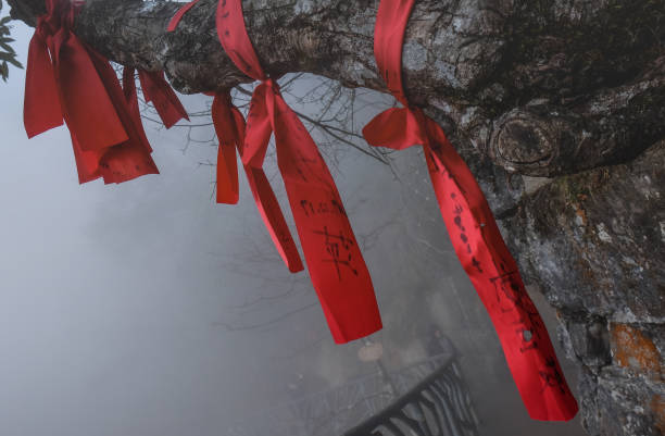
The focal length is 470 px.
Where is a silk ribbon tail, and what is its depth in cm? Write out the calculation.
Location: (499, 284)
Edge pixels: (429, 121), (560, 419)
Size in the image = √((560 − 429)² + (419 − 121)²) = 326 px
Actual size ≈ 47.0 cm
Distance from the camera = focal length × actual size ÷ size in the image = 470 × 47.0 ÷ 326 = 67.8 cm
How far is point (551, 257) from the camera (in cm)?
84.3
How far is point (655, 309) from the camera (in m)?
0.715
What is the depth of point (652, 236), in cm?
68.2
